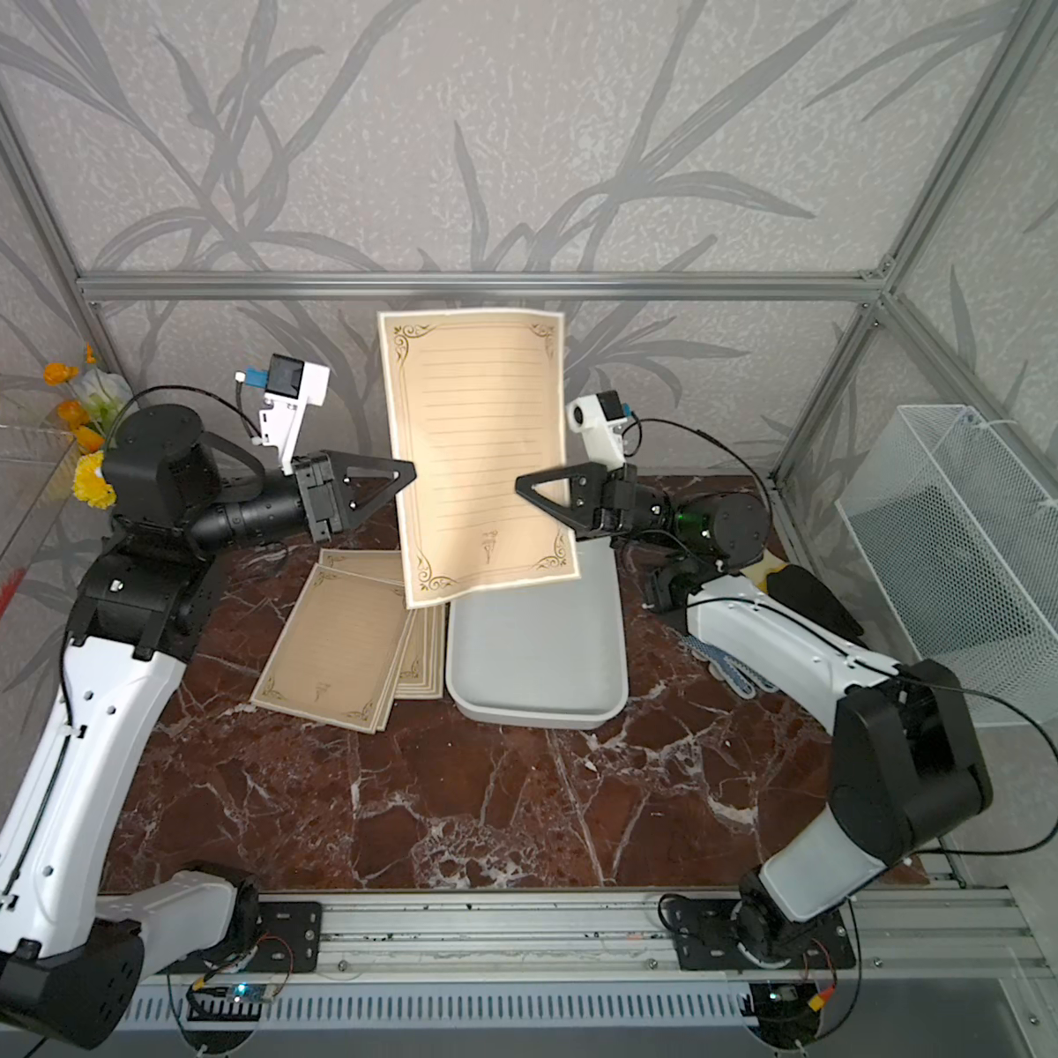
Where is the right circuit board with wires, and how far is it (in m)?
(786, 1016), 0.726 m
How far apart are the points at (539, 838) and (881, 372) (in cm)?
86.6
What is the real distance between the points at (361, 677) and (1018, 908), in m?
0.86
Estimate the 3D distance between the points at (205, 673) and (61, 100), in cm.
77.3
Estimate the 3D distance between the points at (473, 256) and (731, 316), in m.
0.42
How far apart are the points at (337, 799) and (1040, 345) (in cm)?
100.1
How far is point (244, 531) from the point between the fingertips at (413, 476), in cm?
14.5
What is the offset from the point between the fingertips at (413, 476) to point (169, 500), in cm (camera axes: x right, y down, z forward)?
-16.0, 2.5, -11.3
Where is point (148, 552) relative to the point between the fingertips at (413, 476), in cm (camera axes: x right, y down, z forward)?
-19.2, 6.2, -7.3
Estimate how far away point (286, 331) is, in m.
1.04
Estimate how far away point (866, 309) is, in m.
0.98
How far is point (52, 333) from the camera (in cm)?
94.3
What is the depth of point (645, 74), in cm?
78.1
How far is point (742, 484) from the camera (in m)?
1.23
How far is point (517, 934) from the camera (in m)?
0.77
